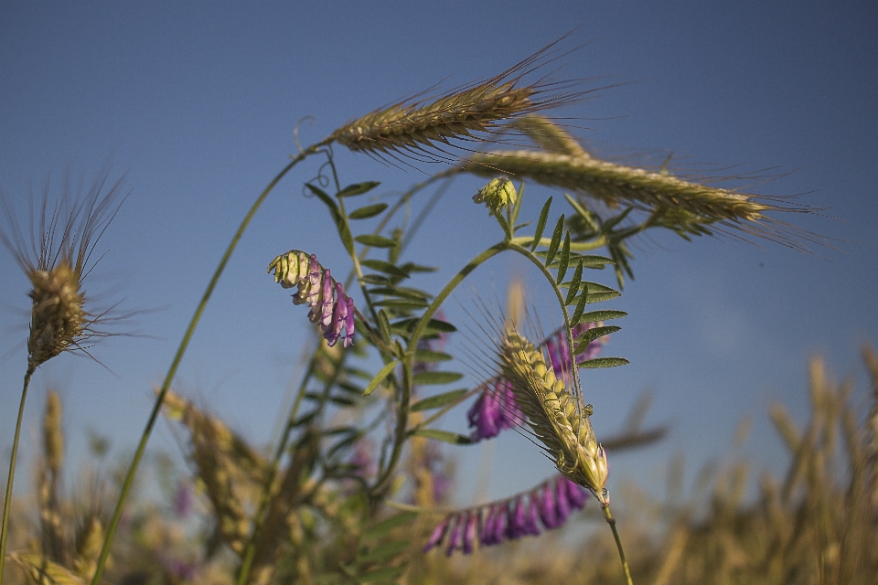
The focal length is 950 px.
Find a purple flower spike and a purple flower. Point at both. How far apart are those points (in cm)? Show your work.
Purple flower spike: at (485, 417), depth: about 32.5 cm
Purple flower: at (509, 517), depth: about 34.5 cm
Gap across the image: about 4.0 cm
Depth gap = 34.5 - 32.5 = 2.0 cm
Total distance = sqrt(gap across the image^2 + depth gap^2) = sqrt(4.0^2 + 2.0^2) = 4.5 cm
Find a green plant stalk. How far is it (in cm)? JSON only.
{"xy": [411, 353], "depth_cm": 29.9}
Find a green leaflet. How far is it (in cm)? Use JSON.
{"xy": [438, 400], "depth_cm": 33.8}
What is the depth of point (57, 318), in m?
0.26
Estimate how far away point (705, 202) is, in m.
0.29
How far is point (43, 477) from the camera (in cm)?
33.3
